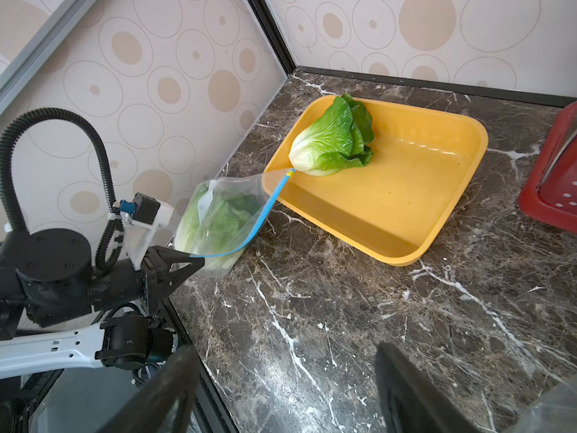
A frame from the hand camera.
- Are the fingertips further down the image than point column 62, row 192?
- yes
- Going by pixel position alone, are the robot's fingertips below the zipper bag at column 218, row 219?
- yes
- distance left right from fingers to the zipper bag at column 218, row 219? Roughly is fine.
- left: 6 inches
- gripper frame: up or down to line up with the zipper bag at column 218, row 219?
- down
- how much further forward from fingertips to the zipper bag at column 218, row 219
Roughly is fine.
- around 15 inches
